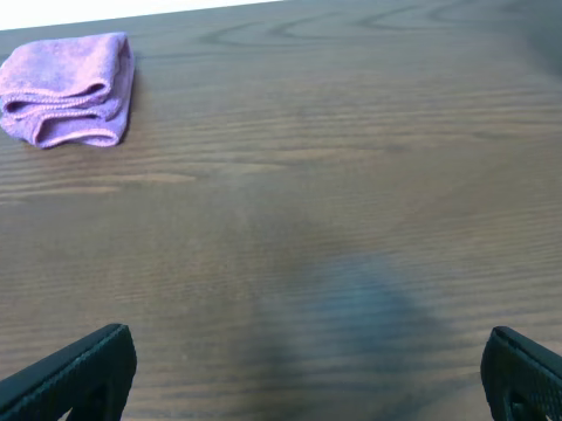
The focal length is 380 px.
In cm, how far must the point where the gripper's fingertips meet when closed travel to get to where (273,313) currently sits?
14.3

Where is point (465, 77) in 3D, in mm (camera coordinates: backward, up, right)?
(-383, 139, 192)

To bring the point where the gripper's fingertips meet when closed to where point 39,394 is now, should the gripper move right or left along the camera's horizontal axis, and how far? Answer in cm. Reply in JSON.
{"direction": "left", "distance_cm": 4.6}

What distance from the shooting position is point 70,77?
0.351 meters

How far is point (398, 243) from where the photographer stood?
25.9cm

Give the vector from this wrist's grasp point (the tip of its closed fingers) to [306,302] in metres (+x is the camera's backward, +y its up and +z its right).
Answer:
(-0.142, -0.023, 0.011)

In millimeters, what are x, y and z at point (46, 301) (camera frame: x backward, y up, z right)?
(-253, -59, -151)

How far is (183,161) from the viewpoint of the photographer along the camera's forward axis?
0.331 meters

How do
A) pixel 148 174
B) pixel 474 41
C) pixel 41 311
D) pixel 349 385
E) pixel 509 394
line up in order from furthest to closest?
pixel 474 41, pixel 148 174, pixel 41 311, pixel 349 385, pixel 509 394

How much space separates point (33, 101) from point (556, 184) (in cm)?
43.4

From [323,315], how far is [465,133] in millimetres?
214

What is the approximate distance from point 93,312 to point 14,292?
60 mm

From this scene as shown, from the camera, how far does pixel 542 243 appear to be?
9.77 inches

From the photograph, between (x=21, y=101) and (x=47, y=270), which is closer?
(x=47, y=270)

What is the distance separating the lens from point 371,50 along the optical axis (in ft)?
1.416

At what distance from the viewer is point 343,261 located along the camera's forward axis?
0.254m

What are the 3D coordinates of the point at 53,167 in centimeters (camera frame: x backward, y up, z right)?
(-34.0, 3.7, -19.6)

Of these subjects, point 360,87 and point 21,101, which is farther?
point 360,87

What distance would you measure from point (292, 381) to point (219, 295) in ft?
0.234

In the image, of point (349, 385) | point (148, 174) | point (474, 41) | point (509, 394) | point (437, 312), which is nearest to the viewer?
point (509, 394)

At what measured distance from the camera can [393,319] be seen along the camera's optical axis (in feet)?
0.735

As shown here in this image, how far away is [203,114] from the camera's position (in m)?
0.374

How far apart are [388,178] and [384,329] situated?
12.7 cm

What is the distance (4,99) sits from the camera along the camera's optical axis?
0.332m

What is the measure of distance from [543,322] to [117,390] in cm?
23.1

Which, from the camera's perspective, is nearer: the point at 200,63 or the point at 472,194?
the point at 472,194

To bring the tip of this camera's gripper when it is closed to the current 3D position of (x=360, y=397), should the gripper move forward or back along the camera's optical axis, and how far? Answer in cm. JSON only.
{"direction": "forward", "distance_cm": 10.4}
